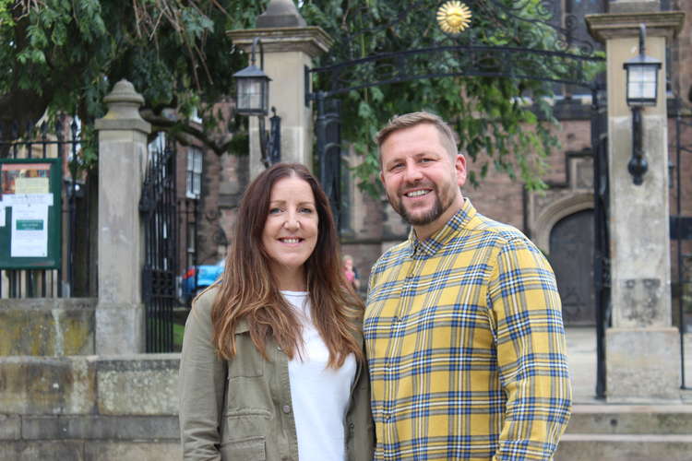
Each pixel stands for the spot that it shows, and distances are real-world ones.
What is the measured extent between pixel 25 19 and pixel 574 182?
54.0 ft

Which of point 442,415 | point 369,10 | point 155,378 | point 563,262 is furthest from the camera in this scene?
point 563,262

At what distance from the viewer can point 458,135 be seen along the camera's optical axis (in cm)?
1396

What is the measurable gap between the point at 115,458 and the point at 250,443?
4449 millimetres

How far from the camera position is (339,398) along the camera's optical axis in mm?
3119

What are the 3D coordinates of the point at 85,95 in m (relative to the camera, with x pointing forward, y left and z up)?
(10.21, 2.63, 1.36)

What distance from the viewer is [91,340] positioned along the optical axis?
26.2 feet

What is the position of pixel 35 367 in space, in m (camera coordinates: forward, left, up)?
(7.30, 2.23, -0.99)

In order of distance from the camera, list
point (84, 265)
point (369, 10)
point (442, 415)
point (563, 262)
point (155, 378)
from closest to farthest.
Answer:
point (442, 415)
point (155, 378)
point (84, 265)
point (369, 10)
point (563, 262)

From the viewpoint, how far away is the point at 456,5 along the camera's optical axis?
10117mm

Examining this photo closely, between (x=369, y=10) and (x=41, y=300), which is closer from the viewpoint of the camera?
(x=41, y=300)

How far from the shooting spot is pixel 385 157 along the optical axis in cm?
308

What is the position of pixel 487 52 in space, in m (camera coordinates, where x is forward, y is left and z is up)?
(10.30, -1.44, 1.81)

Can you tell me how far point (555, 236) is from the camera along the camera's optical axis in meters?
24.3

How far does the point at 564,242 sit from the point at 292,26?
53.9 ft

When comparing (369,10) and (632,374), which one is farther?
(369,10)

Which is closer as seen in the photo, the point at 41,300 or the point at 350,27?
the point at 41,300

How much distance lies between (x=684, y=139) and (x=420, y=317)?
2140 centimetres

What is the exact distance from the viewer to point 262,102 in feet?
27.9

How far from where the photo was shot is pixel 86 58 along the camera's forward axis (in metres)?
10.1

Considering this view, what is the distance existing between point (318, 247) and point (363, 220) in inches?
932

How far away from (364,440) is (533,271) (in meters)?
0.79

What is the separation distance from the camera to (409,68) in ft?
35.2
